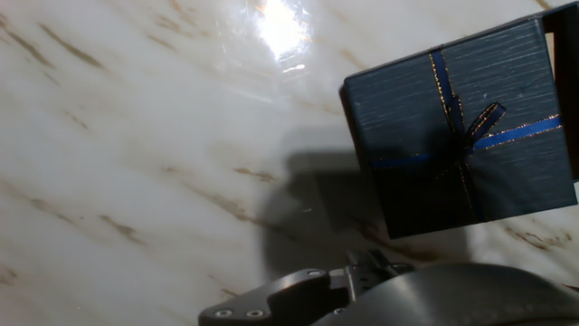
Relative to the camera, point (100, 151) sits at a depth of four hundred twelve millimetres.
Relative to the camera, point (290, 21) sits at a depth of three hundred ninety-two millimetres.
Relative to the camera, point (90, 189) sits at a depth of four hundred twenty millimetres.
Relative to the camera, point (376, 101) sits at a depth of three hundred thirty-nine millimetres.
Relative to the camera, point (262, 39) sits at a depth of three hundred ninety-four millimetres.
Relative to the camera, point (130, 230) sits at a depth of four hundred twenty-nine millimetres.
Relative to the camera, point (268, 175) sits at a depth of four hundred nineteen millimetres.
